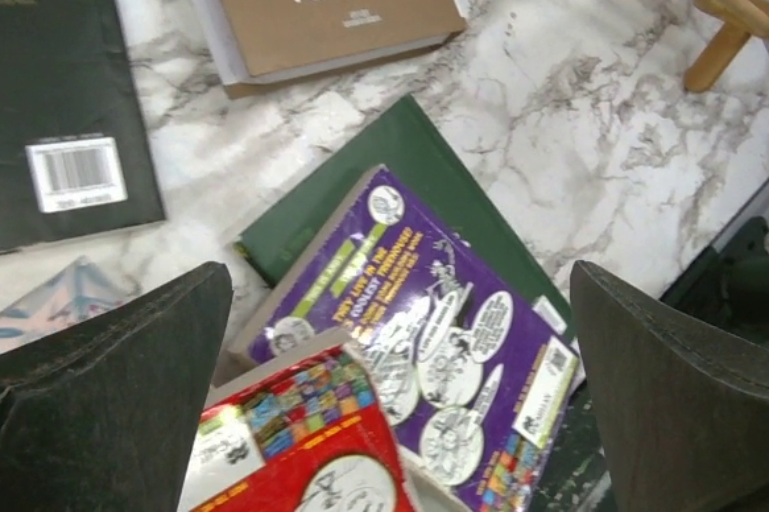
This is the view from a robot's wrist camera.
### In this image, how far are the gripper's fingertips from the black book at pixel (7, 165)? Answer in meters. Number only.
0.210

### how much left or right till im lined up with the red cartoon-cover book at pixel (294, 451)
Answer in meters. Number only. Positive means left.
+0.048

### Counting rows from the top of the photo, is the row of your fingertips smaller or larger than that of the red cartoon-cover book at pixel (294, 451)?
smaller

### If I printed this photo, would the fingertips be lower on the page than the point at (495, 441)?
no

